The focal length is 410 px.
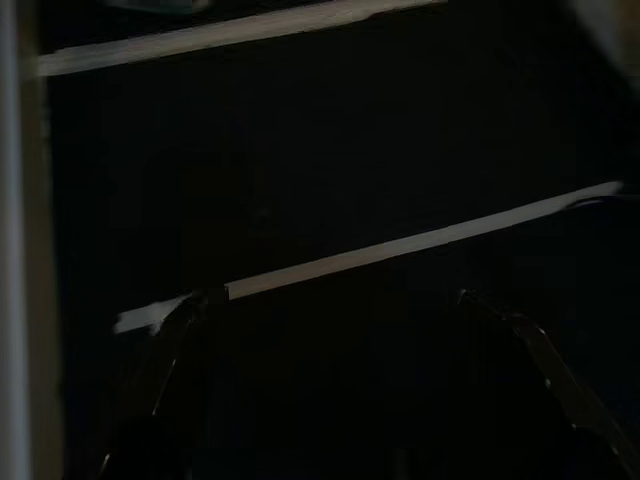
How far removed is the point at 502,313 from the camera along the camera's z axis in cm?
8.9

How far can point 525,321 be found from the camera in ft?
0.278

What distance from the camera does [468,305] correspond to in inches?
4.13

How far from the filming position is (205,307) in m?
0.093

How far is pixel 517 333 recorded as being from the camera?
81 mm

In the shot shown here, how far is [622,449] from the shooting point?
5.9 cm

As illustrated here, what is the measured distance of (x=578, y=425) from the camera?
0.063 m

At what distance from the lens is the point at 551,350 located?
0.076 metres
